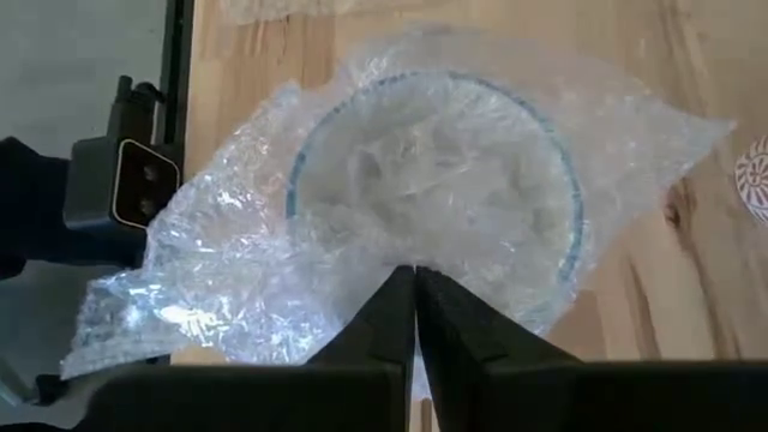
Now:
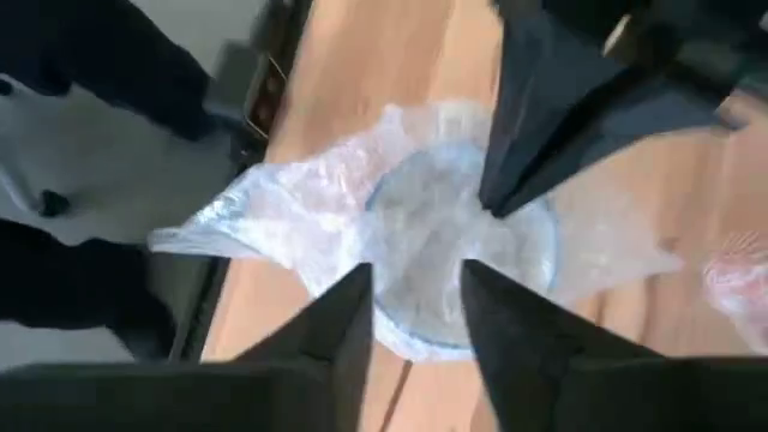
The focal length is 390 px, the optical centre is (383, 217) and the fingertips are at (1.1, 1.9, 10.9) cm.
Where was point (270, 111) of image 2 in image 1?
[158, 201]
